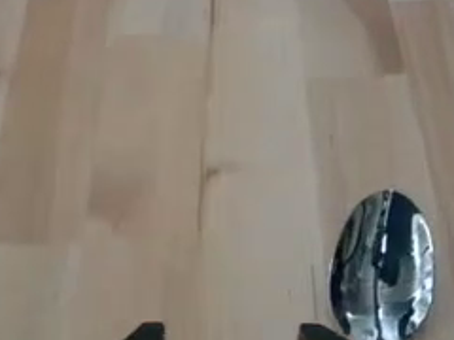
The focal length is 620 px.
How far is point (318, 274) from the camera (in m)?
0.221
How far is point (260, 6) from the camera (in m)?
0.298
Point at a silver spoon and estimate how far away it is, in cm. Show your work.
Location: (381, 282)
Opposite edges: (330, 274), (434, 274)
Size in pixels = 434 - 330 = 104 px
Physical size ~ 3.4 cm
Distance from the camera = focal length * physical size / size in pixels = 620 * 3.4 / 104 = 20.3 cm
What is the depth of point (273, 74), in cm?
27.4
